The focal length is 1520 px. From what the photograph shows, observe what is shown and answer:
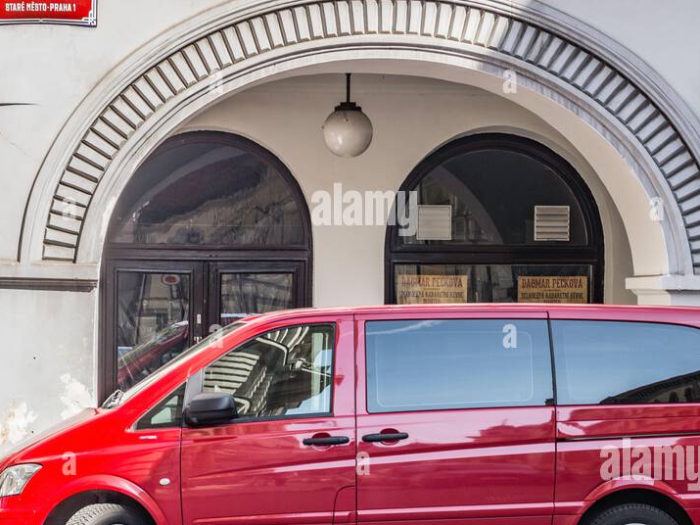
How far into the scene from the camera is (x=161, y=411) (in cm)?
904

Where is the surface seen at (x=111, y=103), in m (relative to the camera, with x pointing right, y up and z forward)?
(-1.85, 1.24, 11.79)

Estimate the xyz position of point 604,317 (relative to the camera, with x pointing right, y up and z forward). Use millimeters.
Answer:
(1580, -343, 9409)

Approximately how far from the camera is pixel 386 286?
14038mm

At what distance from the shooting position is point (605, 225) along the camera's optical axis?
46.3 ft

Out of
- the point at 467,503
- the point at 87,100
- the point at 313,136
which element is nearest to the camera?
the point at 467,503

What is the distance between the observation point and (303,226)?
46.1ft

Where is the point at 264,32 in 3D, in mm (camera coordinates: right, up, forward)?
(-665, 1794, 11858)

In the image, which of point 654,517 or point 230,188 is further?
point 230,188

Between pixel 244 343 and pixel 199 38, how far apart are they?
3512mm

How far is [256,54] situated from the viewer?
39.0 feet

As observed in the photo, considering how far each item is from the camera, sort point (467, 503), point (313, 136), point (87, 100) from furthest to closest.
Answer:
point (313, 136) > point (87, 100) > point (467, 503)

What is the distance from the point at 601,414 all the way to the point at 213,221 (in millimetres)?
5663

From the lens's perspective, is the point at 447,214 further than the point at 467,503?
Yes

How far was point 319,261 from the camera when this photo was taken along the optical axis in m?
14.0

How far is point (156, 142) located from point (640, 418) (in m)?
4.62

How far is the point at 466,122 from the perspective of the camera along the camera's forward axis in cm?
1398

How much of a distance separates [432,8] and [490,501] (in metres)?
4.42

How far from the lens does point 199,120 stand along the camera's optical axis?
13867mm

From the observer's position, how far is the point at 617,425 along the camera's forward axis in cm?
924

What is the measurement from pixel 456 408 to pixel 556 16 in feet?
13.2

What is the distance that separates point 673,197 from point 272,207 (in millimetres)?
3914

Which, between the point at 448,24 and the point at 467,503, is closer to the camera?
the point at 467,503
